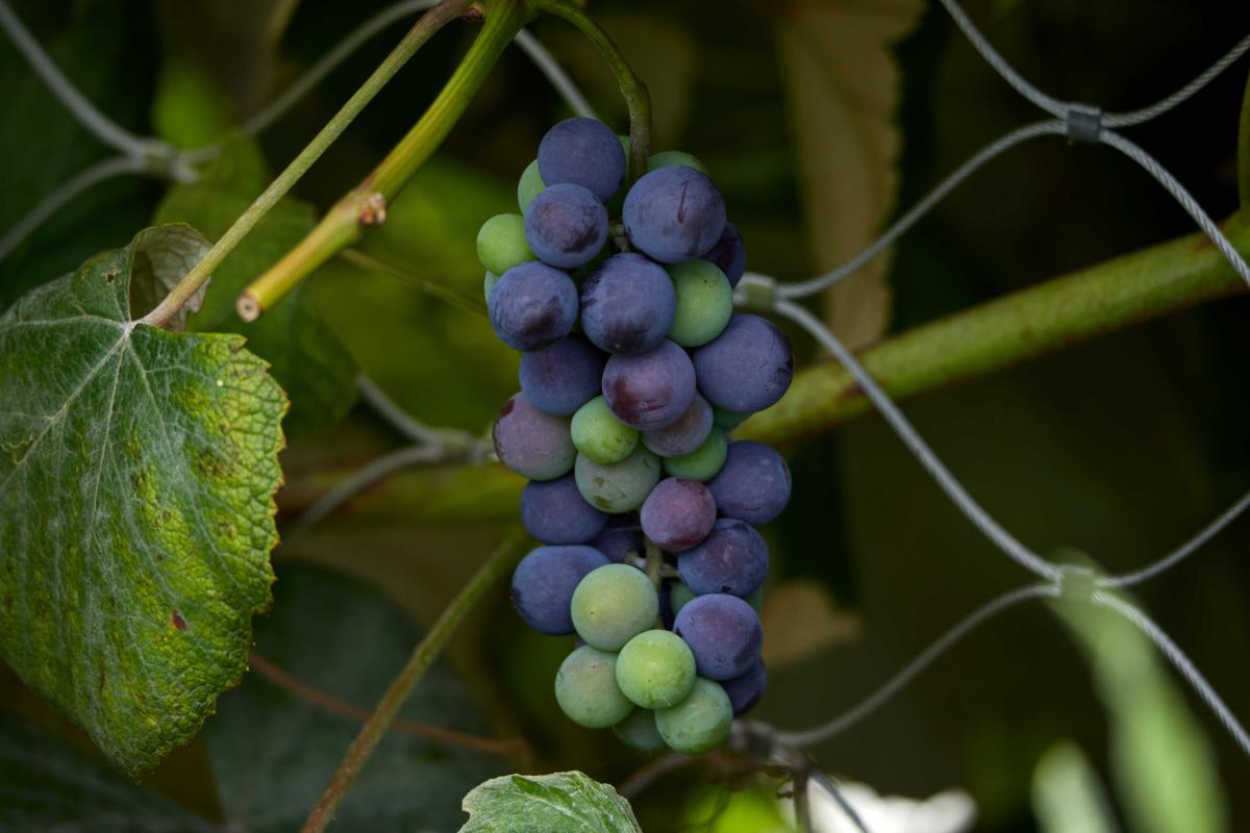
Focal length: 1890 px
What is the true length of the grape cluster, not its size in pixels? ~0.101 meters.
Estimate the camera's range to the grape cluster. ~0.304 meters.
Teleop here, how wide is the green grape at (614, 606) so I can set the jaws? ~0.014 meters.
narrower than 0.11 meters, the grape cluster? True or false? True.
